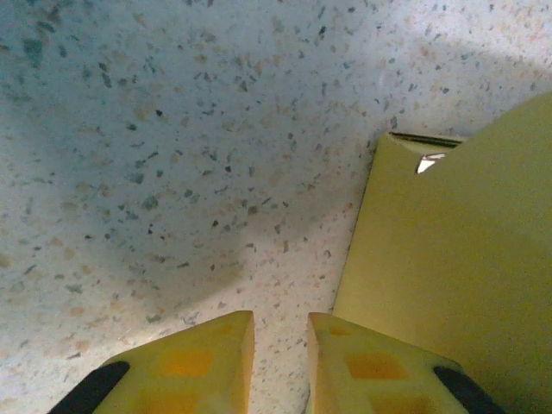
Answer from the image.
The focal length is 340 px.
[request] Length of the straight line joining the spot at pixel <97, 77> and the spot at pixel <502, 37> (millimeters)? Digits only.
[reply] 146
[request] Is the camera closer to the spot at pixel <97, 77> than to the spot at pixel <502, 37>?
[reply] yep
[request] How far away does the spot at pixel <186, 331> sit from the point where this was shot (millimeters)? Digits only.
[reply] 76
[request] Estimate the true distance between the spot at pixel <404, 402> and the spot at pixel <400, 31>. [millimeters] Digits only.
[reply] 97
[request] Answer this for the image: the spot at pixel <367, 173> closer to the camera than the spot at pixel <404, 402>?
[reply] nope
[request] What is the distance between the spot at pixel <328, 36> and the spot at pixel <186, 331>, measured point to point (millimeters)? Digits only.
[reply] 80
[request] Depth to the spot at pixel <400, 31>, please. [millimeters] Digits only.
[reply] 99
